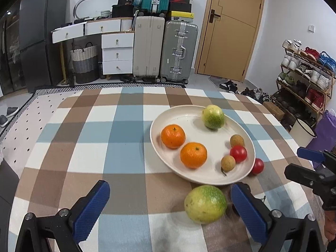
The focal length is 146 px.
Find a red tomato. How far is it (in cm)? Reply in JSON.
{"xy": [257, 165], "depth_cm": 24.6}
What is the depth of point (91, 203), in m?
0.08
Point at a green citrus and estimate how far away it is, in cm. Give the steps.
Pixel: (213, 116)
Edges: (201, 118), (224, 118)
Apparent size = 224 - 201 = 23 px
Actual size ≈ 5.3 cm
Distance from the camera = focal length × actual size / apparent size = 146 × 5.3 / 23 = 33.6 cm
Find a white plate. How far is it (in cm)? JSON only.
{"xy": [188, 117], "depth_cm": 35.7}
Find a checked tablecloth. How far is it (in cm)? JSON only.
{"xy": [117, 138], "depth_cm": 28.6}
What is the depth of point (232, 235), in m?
0.17
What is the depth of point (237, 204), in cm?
9.3
